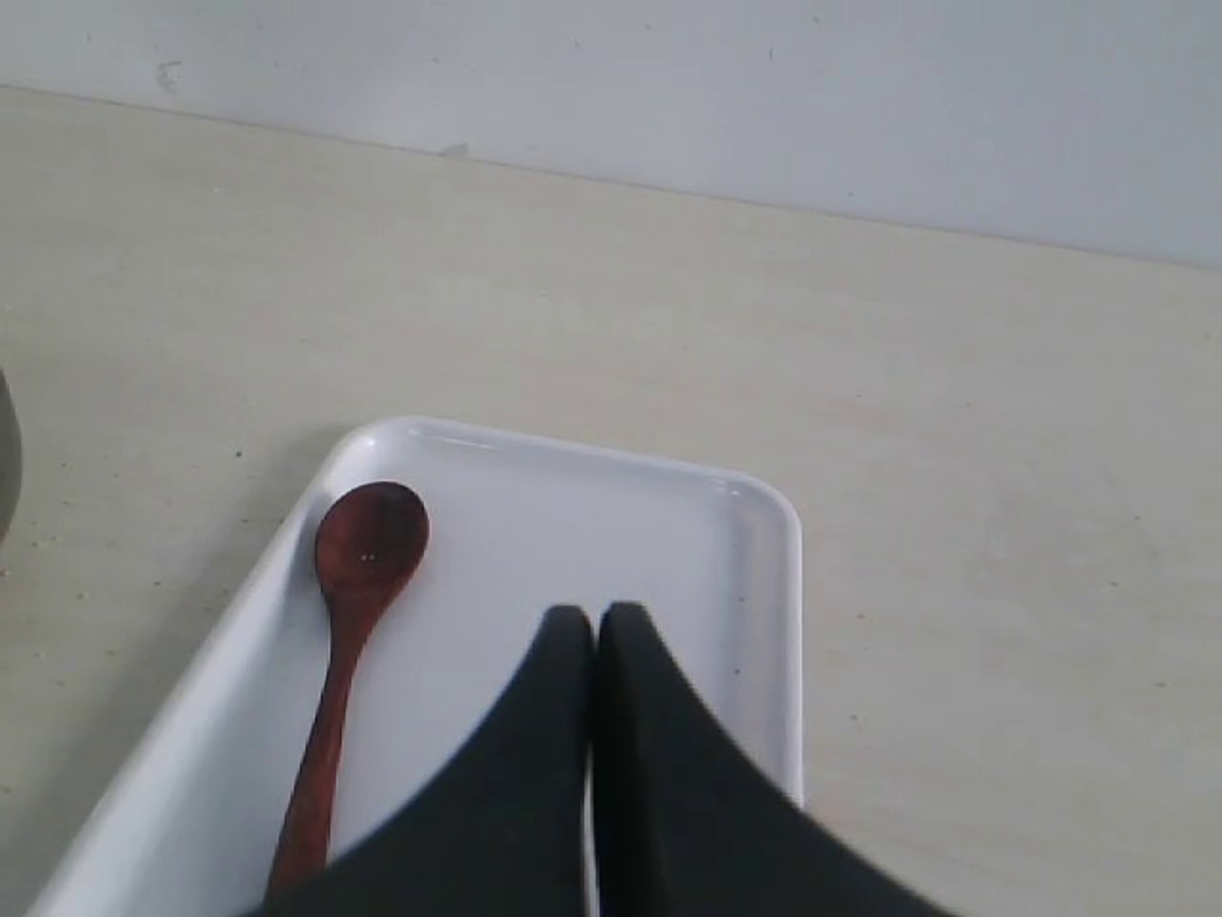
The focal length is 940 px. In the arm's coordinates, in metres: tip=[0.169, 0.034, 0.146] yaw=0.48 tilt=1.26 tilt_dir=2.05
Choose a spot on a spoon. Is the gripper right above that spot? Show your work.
Spoon: pixel (340, 669)
Going straight down, the gripper lands: below the image
Offset right in the image ≈ -0.082 m
Offset up in the image ≈ 0.129 m
Image right, in the arm's axes = (cos(yaw), sin(yaw)) = (cos(0.48), sin(0.48)) = (0.887, 0.462)
Image up, in the arm's axes = (-sin(yaw), cos(yaw)) = (-0.462, 0.887)
Move = offset right × image right + offset up × image up = -0.082 × (0.887, 0.462) + 0.129 × (-0.462, 0.887) = (-0.132, 0.077) m
Goal = tip + move = (0.169, 0.034) + (-0.132, 0.077) = (0.037, 0.111) m
Length of the move = √((-0.132)² + 0.077²) = 0.153 m
Lined up (within 0.02 m)? 0.153 ≥ 0.02, so no
